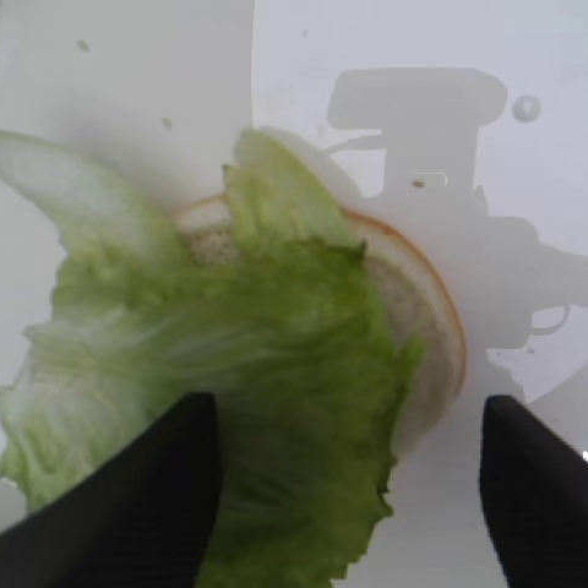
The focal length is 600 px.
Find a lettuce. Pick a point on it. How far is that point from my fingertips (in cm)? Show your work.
Where the fingertips would meet: at (350, 440), depth ≈ 11.9 cm
Lettuce: at (278, 331), depth ≈ 12.3 cm
Ahead = object depth − fingertip depth = 12.3 − 11.9 = 0.4 cm
Right of the fingertips ≈ -1.5 cm
Down from the fingertips ≈ -2.1 cm
Total distance = √(ahead² + right² + down²) = √(0.4² + (-1.5)² + (-2.1)²) = 2.6 cm
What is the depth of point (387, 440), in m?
0.132
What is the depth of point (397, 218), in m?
0.146
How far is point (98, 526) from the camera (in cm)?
7.3
